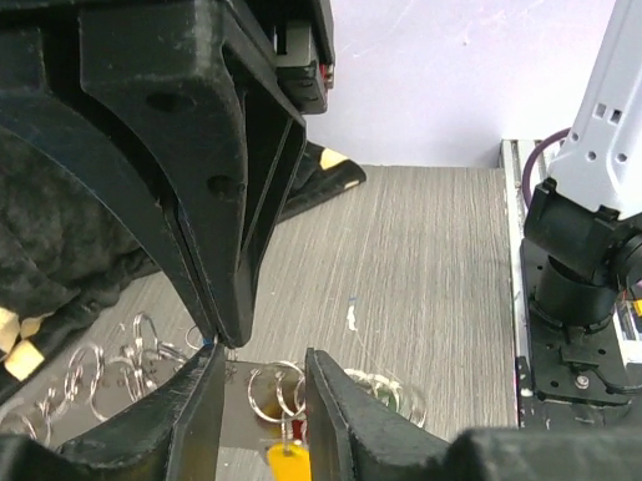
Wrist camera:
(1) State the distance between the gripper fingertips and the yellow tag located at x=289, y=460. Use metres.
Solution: 0.050 m.
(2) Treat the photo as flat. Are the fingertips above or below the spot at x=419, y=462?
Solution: Above.
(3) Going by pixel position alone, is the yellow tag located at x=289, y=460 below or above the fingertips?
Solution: Below.
